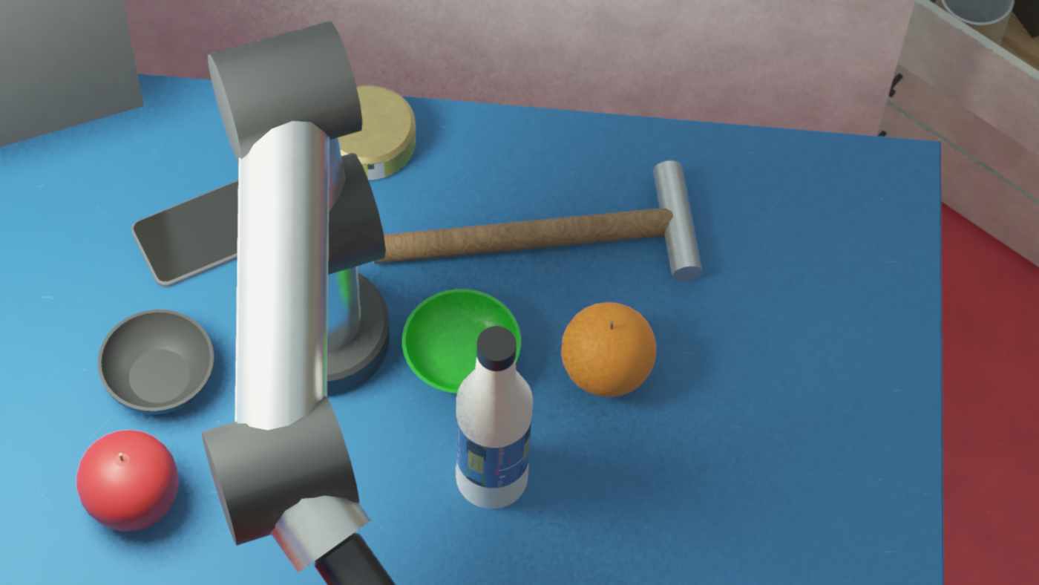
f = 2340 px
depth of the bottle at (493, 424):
182 cm.
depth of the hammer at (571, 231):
205 cm.
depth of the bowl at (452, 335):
202 cm.
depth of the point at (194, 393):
195 cm.
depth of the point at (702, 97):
265 cm.
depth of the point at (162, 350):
201 cm.
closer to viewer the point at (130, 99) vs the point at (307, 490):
The point at (307, 490).
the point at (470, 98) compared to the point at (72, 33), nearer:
The point at (72, 33).
